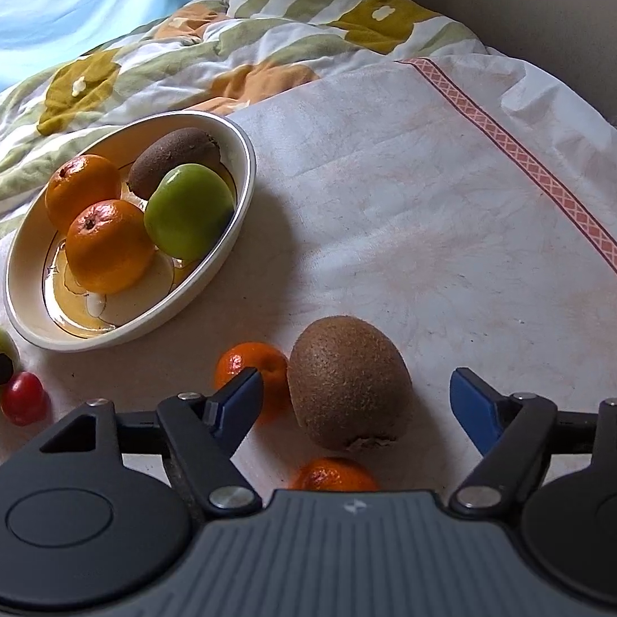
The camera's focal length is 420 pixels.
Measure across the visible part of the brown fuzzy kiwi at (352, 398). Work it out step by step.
True size ~ 5.2 cm
Edges: (338, 315), (360, 446)
Apparent size = sqrt((360 - 338)**2 + (446 - 315)**2) = 133 px
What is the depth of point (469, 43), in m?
0.584
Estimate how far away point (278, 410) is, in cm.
17.8
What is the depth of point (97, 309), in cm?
22.8
